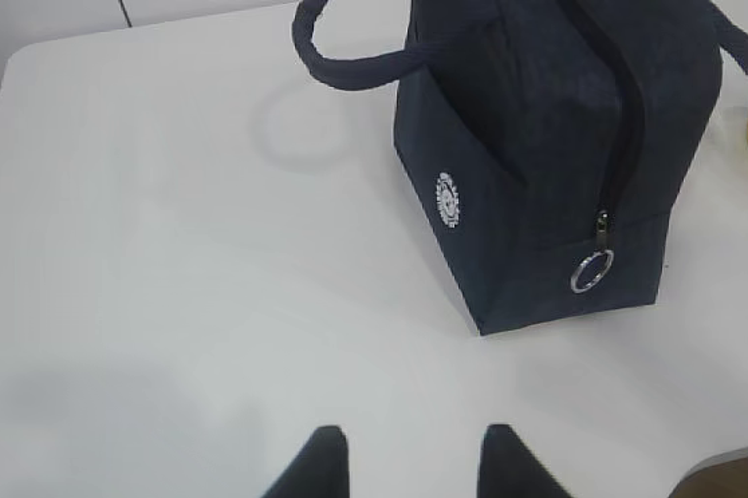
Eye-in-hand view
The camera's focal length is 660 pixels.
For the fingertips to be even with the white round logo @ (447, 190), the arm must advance 30.4 centimetres.
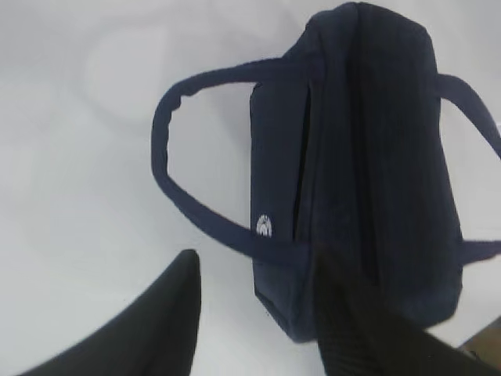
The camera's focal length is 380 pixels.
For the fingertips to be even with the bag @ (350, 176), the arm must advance 11.7 centimetres.
